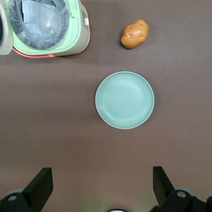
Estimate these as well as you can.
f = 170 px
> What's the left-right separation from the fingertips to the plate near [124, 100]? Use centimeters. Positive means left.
-3.9
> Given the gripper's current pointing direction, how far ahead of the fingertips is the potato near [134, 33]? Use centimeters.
37.2
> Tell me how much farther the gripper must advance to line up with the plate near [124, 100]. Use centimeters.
44.2
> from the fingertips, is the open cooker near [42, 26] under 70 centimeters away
Yes
